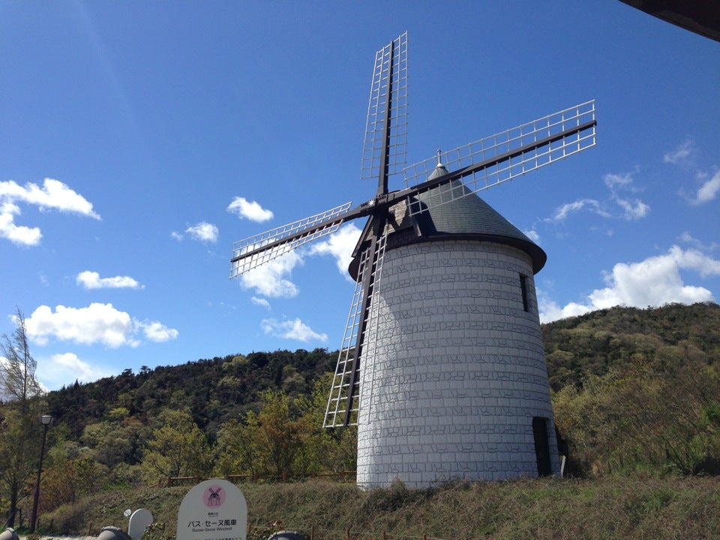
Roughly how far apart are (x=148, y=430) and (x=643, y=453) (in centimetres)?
4479

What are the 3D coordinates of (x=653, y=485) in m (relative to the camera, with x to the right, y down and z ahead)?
(5.79, 4.25, 11.16)

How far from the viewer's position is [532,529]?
37.0 ft

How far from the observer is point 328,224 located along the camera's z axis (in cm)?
1977

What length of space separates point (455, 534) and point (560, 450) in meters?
6.63

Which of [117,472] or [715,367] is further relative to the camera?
[117,472]

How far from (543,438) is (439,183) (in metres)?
8.10

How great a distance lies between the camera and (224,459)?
3353cm

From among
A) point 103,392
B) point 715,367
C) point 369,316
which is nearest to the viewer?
point 369,316

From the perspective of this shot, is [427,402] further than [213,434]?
No

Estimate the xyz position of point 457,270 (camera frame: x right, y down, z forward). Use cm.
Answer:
(283, 1, 1636)

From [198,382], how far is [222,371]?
3.65m

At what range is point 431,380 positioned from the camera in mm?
15516

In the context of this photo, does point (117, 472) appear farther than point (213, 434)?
No

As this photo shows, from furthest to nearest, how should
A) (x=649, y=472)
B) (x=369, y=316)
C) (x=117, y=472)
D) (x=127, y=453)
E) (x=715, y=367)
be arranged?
(x=127, y=453), (x=117, y=472), (x=715, y=367), (x=369, y=316), (x=649, y=472)

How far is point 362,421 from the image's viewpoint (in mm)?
16750

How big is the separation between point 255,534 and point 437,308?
7.45 m

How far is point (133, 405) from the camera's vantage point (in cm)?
6369

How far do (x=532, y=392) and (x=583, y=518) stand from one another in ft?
17.0

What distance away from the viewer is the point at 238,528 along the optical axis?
7.45 m

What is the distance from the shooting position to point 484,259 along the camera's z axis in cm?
1655

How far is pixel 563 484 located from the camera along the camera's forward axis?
43.9 ft

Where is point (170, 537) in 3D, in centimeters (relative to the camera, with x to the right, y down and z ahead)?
(-542, 765, 1620)
